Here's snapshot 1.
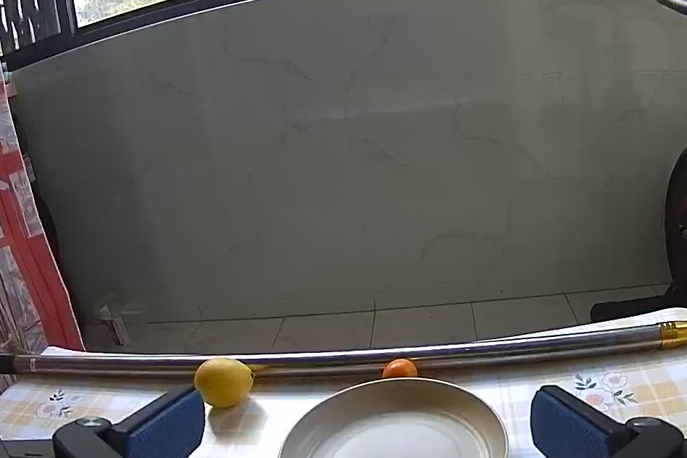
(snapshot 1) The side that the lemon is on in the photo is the left.
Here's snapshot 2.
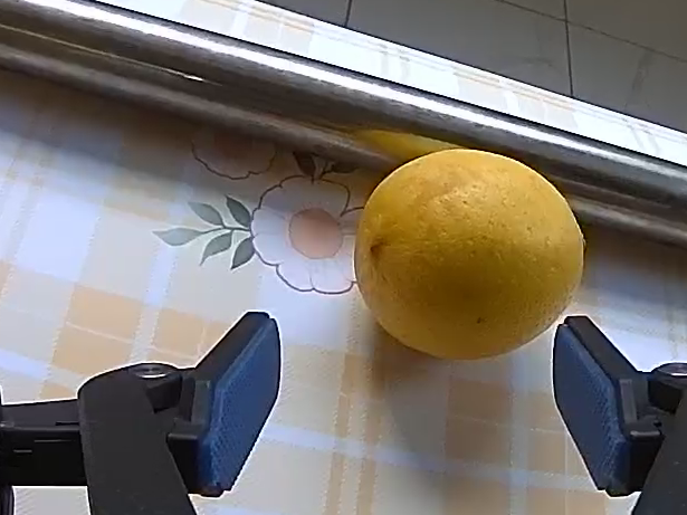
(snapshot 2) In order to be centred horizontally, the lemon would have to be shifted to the left.
